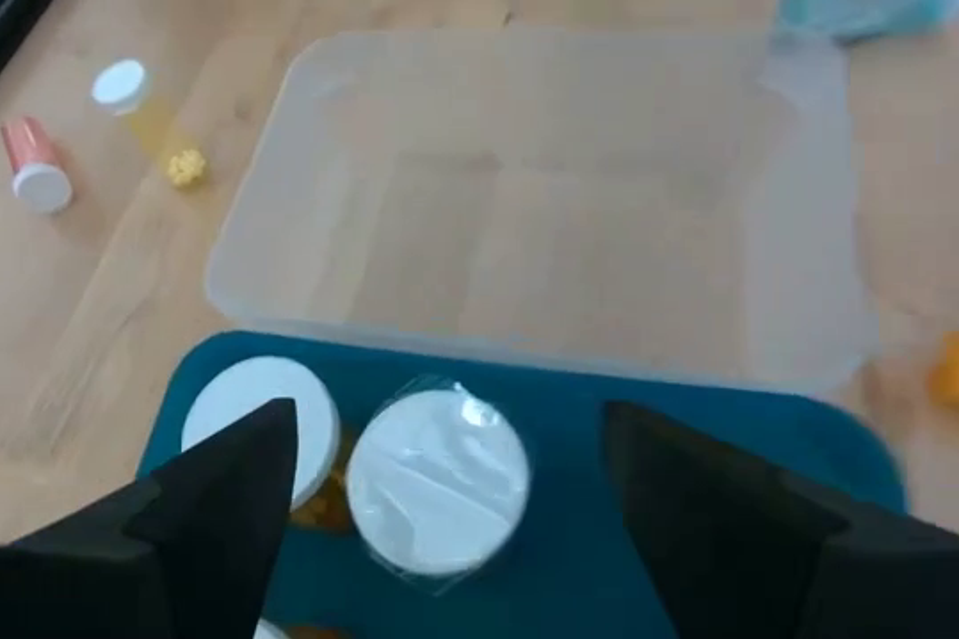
- How far forward is the white round cap at [440, 465], measured from the fingertips along where the gripper points (inches)?
= 1
- In tool terms, how much left/right and up/down until the tool tip points at the white round cap at [440, 465] (inches)?
= 0 left and 1 down
